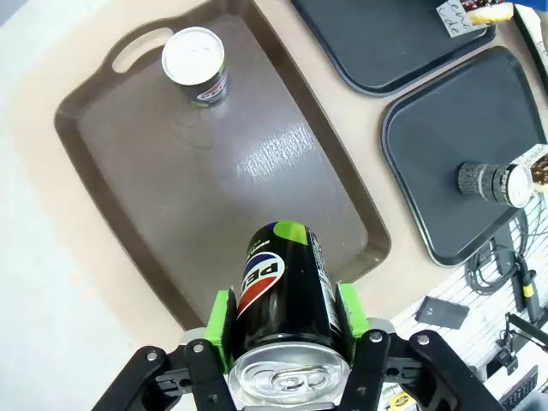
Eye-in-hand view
how far away is the brown tray at (172, 189) from the camera in this shot Answer: The distance between the lens and the brown tray at (172, 189) is 36.1 cm.
Report the depth value at the spot at pixel (396, 114). Answer: Seen from the camera, the spot at pixel (396, 114) lies at a depth of 37.6 cm.
What's the camera depth reading for the spot at pixel (343, 368)? Answer: The z-distance from the camera to the spot at pixel (343, 368) is 10.5 cm.
Which is more close to camera, the spot at pixel (490, 287) or the spot at pixel (282, 189)? Answer: Of the spot at pixel (490, 287) and the spot at pixel (282, 189), the lower depth value goes to the spot at pixel (282, 189).
Can you tell how far the spot at pixel (380, 267) is from the camera? Answer: The camera depth at the spot at pixel (380, 267) is 41.6 cm.
Give me the direct distance from the spot at pixel (61, 258) to the brown tray at (172, 189). Answer: Straight-line distance, the spot at pixel (61, 258) to the brown tray at (172, 189): 20.2 cm.
